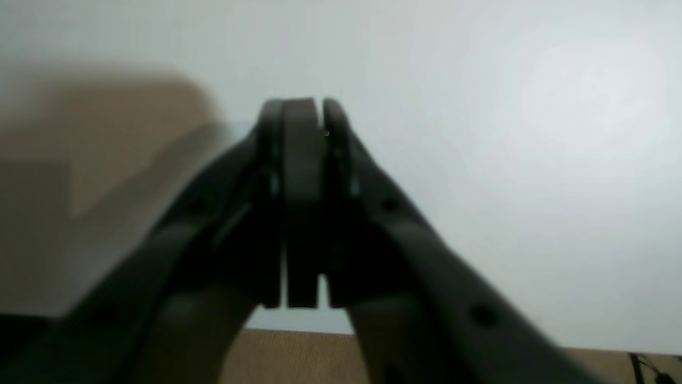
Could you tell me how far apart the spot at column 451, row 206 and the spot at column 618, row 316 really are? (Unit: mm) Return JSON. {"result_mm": 69}
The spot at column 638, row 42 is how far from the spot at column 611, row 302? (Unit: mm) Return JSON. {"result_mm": 83}
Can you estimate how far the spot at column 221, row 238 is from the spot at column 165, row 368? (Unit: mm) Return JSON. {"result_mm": 22}
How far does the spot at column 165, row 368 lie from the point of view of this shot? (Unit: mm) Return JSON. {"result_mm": 66}
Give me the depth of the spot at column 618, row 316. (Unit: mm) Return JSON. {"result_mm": 171}
